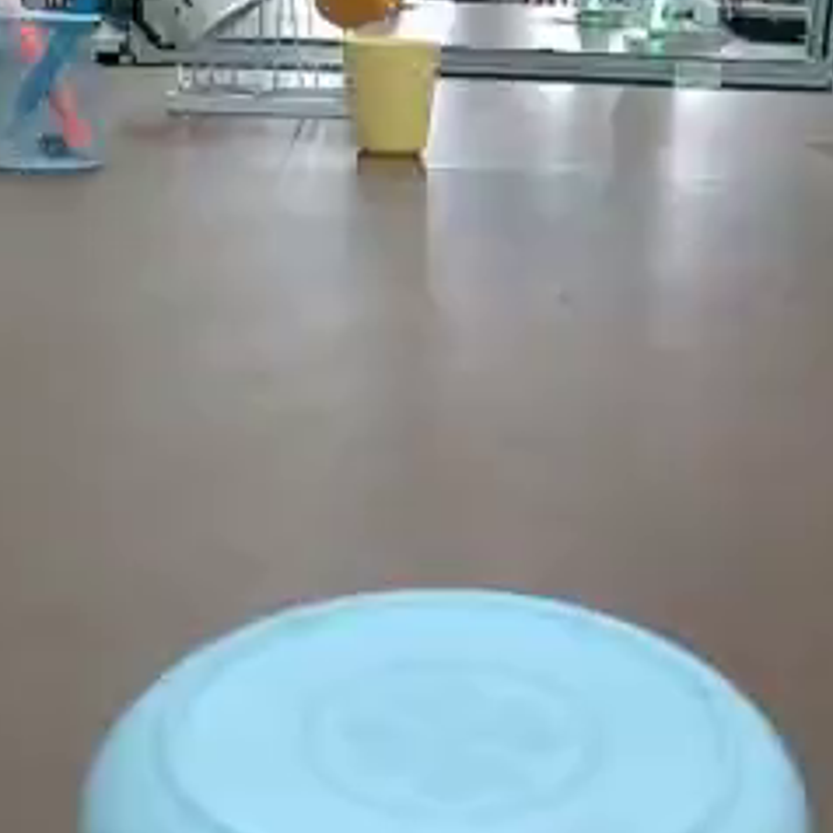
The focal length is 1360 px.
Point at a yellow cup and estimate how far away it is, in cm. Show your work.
Location: (390, 68)
Endpoints: (347, 91), (430, 99)
Span in the image = √((430 - 347)² + (99 - 91)²) = 83 px
True span ≈ 6.4 cm
Distance from the camera = focal length × true span / span in the image = 1360 × 6.4 / 83 = 104.9 cm
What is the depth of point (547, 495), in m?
0.39
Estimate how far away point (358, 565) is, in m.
0.34
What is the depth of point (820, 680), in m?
0.30
